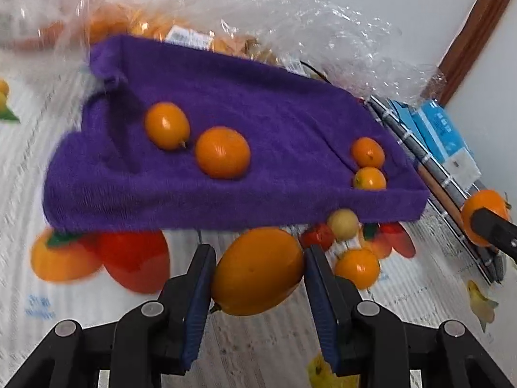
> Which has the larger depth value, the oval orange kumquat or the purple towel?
purple towel
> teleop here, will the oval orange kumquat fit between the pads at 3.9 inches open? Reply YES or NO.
YES
